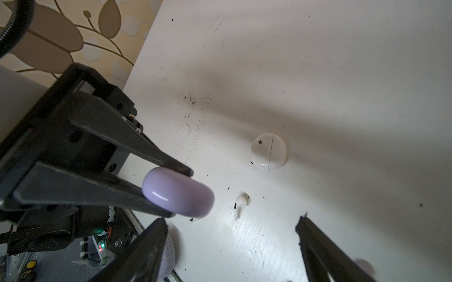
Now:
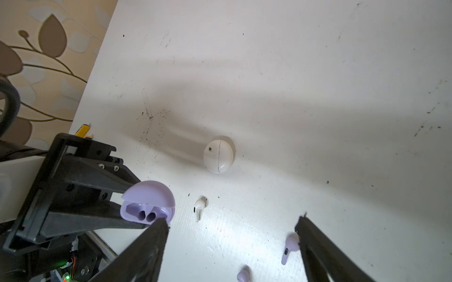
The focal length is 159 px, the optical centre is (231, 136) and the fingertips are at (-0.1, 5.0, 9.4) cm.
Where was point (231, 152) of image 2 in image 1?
[284, 150]
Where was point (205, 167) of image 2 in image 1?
[251, 162]
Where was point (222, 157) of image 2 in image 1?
[273, 153]
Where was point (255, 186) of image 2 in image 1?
[311, 193]
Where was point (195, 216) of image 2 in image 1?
[235, 213]
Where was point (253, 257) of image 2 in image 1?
[302, 275]
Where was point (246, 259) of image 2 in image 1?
[293, 275]
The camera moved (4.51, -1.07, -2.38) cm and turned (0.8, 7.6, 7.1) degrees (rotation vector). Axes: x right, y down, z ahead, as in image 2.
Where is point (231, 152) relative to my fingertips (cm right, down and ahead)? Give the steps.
Match in image 1: (284, 150)
Lens distortion: small
Corrected for the turn = (284, 150) rotated by (-0.8, -7.6, -7.1) degrees = (263, 147)
Disparity in x = 263 - 231 = 32 px
Pixels from centre = 263 - 231 = 32 px
Depth = (focal length · move right - pixels from centre · move ahead) / disparity = (159 · 4.51 - 32 · (-2.38)) / 32 = (717.09 - (-76.16)) / 32 = 793.25 / 32 = 24.8 cm
Right of the camera ≈ 0.0 cm
Down from the camera ≈ 2.3 cm
From the fingertips = (right, down, depth) - fingertips = (0.0, 2.3, 24.8) - (-0.1, 5.0, 9.4) = (0.1, -2.7, 15.4) cm
Between the fingers? no
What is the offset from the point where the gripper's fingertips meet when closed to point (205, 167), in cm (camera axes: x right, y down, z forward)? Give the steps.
Match in image 1: (251, 162)
Lens distortion: small
Corrected for the turn = (251, 162) rotated by (-0.8, -7.6, -7.1) degrees = (233, 163)
Disparity in x = 233 - 205 = 28 px
Pixels from centre = 233 - 231 = 2 px
Depth = (focal length · move right - pixels from centre · move ahead) / disparity = (159 · 4.51 - 2 · (-2.38)) / 28 = (717.09 - (-4.76)) / 28 = 721.85 / 28 = 25.8 cm
Right of the camera ≈ -4.2 cm
Down from the camera ≈ 4.7 cm
From the fingertips = (right, down, depth) - fingertips = (-4.2, 4.7, 25.8) - (-0.1, 5.0, 9.4) = (-4.1, -0.3, 16.4) cm
Between the fingers? no
